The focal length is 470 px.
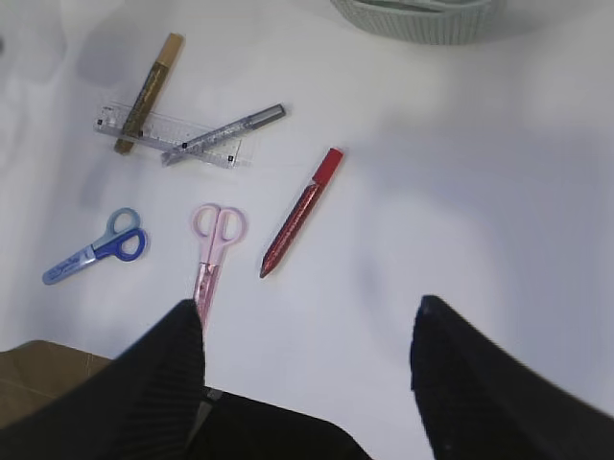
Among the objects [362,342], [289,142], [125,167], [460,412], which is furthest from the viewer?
[125,167]

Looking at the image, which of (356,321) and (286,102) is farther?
(286,102)

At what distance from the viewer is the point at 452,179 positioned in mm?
386

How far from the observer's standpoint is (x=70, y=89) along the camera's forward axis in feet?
1.667

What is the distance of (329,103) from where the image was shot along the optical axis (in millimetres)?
424

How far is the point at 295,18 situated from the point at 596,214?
0.999 feet

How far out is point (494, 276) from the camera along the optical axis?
36.9 centimetres

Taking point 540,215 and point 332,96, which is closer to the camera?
point 540,215

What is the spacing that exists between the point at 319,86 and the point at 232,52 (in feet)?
0.320

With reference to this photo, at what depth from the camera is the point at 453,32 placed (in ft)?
1.169

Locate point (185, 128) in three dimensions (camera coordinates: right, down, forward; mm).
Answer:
(-121, -81, 461)

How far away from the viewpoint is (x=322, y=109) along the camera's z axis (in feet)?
1.393

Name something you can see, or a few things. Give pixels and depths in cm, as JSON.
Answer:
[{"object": "pink scissors", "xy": [213, 244], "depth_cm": 43.9}]

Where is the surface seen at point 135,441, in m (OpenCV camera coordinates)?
(-0.028, 0.037, 0.077)

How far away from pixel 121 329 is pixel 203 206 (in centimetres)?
14.5

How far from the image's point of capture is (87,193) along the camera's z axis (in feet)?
1.599

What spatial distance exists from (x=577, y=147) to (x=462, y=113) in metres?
0.088

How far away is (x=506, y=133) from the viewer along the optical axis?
378 mm
